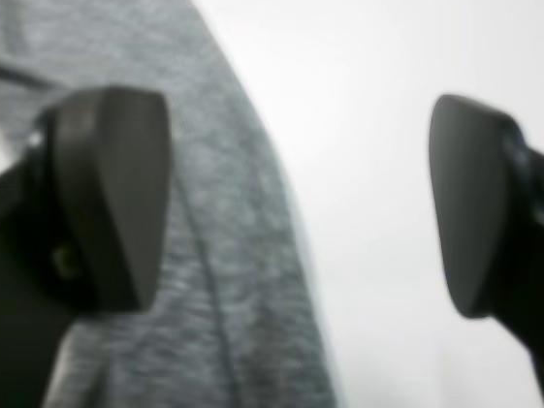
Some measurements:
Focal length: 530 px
[INFO] farther from camera (the spot at (x=260, y=91) vs the spot at (x=139, y=297)): spot at (x=260, y=91)
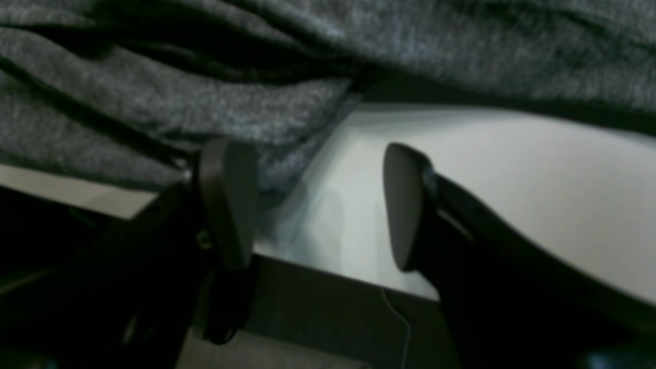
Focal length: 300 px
[INFO] farther from camera (the spot at (x=472, y=209) vs the spot at (x=496, y=94)): spot at (x=496, y=94)
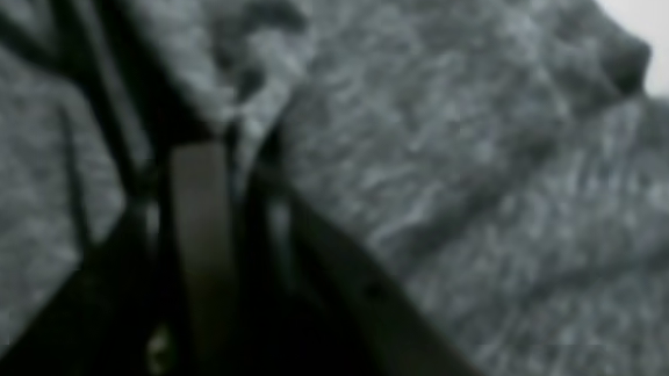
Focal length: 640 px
[INFO] farther from camera (the spot at (x=415, y=96) vs the spot at (x=220, y=287)): spot at (x=415, y=96)
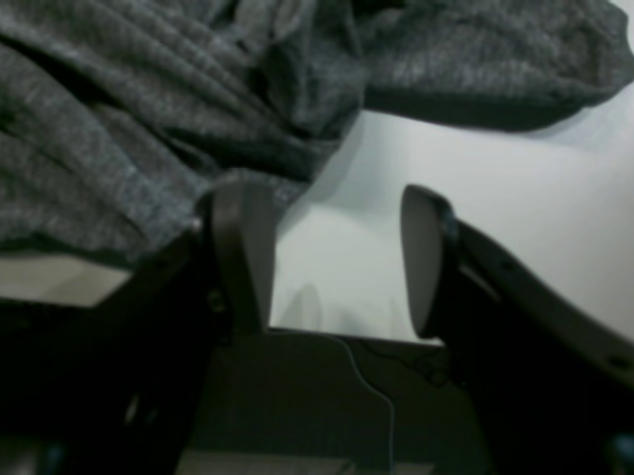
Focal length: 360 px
[INFO] farther from camera (the spot at (x=631, y=59) vs the spot at (x=73, y=229)): spot at (x=631, y=59)
